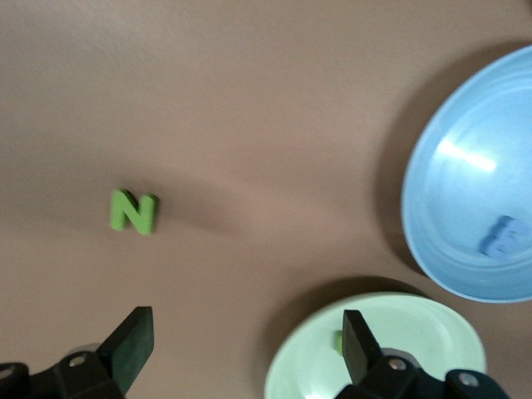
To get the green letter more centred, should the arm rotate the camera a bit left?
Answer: Yes
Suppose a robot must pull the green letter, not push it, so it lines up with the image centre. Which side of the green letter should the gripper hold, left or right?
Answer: Right
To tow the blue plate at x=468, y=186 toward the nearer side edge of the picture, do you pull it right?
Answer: Yes
